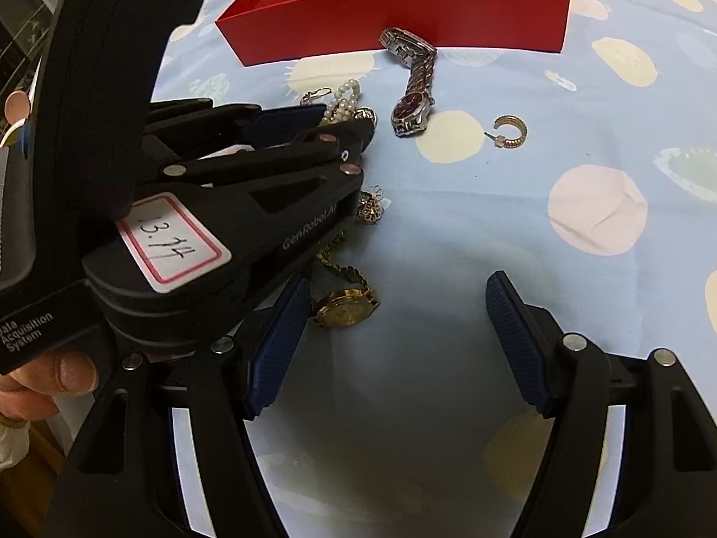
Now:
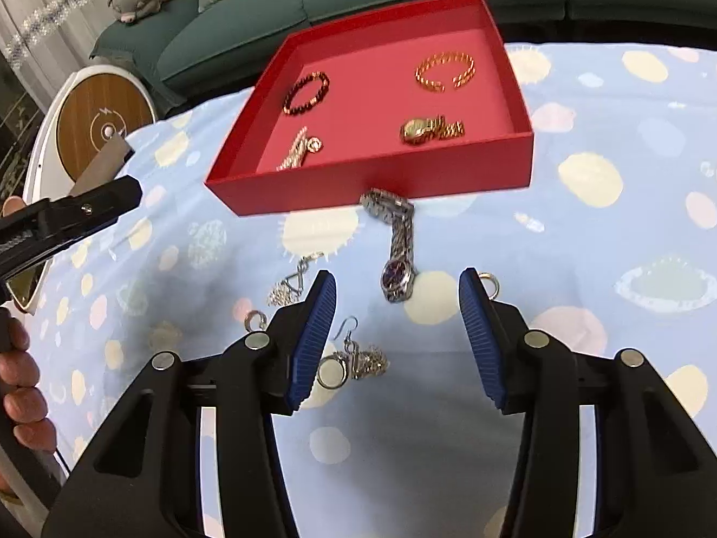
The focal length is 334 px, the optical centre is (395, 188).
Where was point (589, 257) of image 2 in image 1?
[625, 124]
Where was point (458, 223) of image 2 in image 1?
[485, 71]
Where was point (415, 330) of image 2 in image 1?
[427, 168]
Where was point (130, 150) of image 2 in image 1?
hidden
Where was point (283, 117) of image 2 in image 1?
out of view
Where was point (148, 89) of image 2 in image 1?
out of view
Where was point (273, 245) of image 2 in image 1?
[277, 87]
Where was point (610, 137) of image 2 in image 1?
[644, 35]
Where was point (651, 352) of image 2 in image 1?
[693, 240]
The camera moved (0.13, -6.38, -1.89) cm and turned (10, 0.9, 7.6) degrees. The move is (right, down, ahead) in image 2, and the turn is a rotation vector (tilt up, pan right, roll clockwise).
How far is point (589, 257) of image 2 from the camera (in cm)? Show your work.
Same point in image 1: (625, 124)
Lens distortion: too large to triangulate
Depth by eye ≈ 16.9 cm
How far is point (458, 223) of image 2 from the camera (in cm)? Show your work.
Same point in image 1: (485, 71)
Lens distortion: too large to triangulate
Depth by eye ≈ 21.0 cm
